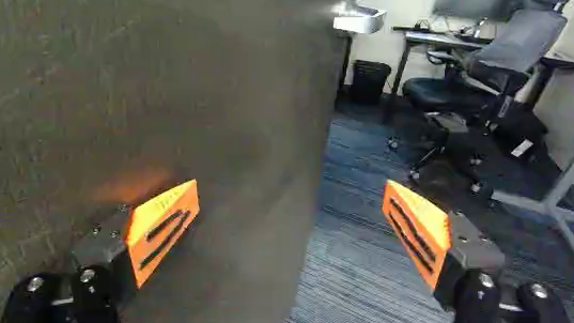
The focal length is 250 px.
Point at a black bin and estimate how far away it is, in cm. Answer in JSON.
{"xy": [371, 75], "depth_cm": 252.9}
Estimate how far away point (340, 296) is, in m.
0.975
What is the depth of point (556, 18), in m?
1.237
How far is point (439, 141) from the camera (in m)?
1.697
